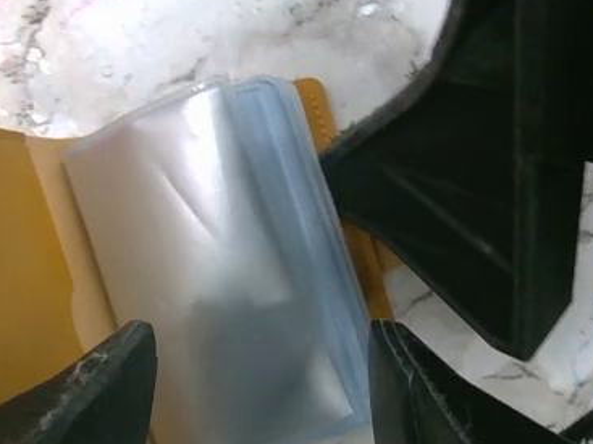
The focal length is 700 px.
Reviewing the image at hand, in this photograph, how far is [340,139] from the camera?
0.174m

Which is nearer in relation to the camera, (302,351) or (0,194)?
(0,194)

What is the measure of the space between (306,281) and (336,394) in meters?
0.033

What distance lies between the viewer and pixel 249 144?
0.176 metres

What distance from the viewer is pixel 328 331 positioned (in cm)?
18.5

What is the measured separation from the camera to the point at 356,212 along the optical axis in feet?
0.605

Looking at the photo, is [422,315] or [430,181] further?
[422,315]

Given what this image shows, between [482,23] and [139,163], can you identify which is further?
[139,163]

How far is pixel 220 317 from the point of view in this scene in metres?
0.179

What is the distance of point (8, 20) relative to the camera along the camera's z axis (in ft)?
0.667

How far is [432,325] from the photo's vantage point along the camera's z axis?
0.728 ft

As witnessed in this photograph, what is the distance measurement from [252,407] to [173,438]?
23mm

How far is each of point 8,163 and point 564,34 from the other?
0.128 meters

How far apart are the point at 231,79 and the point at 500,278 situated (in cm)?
10.4

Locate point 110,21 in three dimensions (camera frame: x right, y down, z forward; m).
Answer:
(-0.055, -0.059, 0.209)

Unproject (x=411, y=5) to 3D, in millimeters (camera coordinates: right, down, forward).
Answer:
(37, -69, 227)

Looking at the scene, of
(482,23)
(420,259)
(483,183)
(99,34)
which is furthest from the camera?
(99,34)

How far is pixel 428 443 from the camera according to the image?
0.289 feet

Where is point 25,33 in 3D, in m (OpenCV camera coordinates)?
(-0.078, -0.055, 0.204)

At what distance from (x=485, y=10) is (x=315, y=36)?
0.112m

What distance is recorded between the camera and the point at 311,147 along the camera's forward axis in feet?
0.599

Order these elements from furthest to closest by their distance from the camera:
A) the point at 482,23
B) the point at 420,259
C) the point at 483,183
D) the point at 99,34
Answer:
the point at 99,34
the point at 420,259
the point at 483,183
the point at 482,23

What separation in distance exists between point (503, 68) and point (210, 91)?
0.077 metres
